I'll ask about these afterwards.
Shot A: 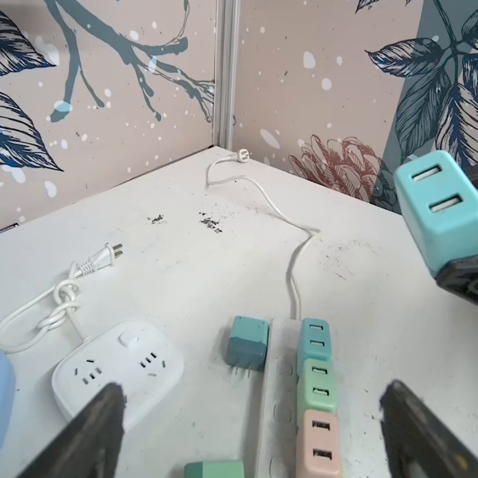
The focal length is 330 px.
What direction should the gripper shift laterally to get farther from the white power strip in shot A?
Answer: Right.
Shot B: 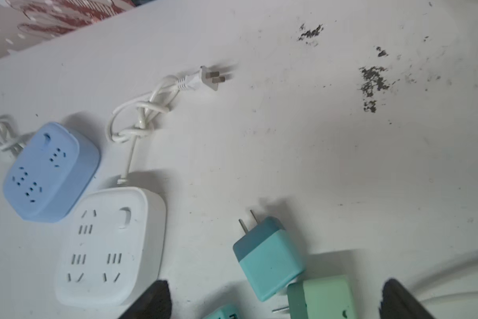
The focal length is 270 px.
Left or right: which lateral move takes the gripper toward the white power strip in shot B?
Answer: Left.
